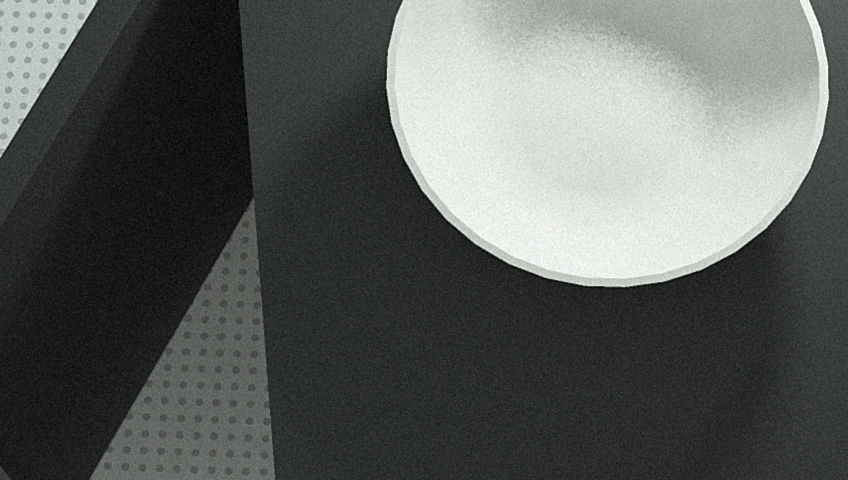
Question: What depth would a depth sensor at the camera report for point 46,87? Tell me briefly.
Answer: Somewhere near 862 millimetres.

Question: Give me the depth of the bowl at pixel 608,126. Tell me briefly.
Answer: 851 millimetres or so.

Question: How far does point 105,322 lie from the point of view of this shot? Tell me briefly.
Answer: Maybe 1037 millimetres.

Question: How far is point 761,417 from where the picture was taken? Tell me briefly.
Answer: 821 millimetres from the camera.

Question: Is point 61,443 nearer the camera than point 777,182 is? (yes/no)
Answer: No.

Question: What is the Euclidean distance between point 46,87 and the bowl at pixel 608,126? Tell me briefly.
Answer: Straight line: 207 millimetres.

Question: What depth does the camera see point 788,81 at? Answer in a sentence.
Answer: It's 835 millimetres away.

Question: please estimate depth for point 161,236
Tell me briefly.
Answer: Depth: 1057 millimetres.

